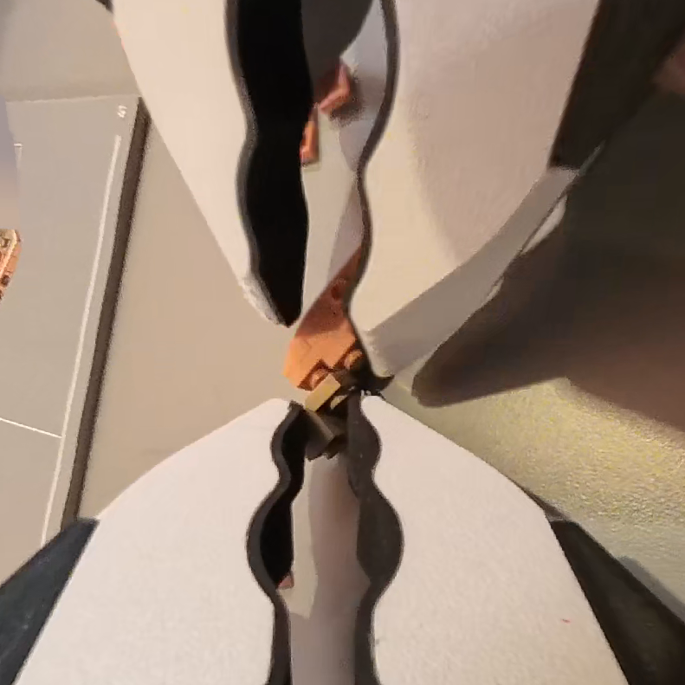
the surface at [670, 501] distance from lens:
0.119 m
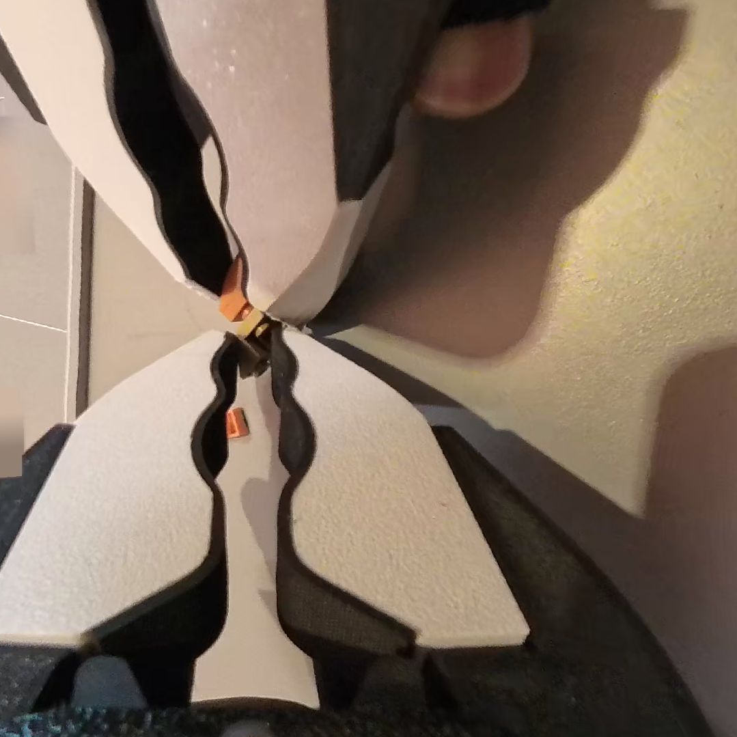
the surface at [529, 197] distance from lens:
0.124 m
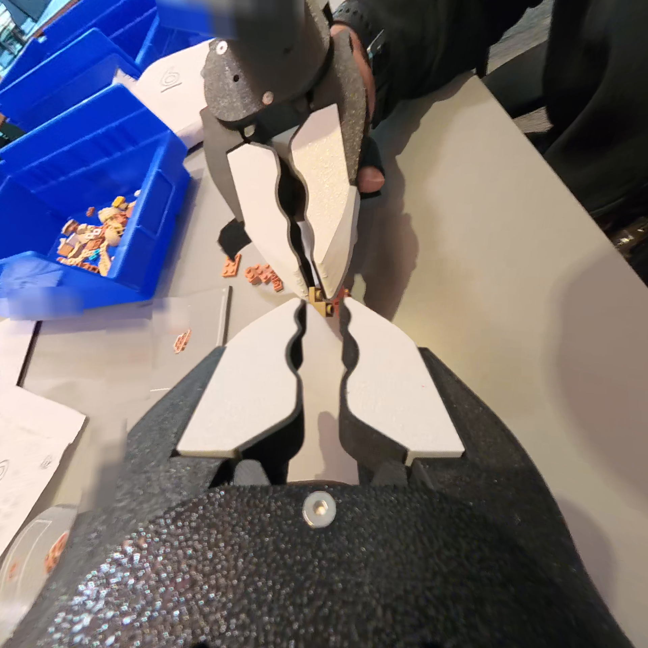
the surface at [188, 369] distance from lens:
0.239 m
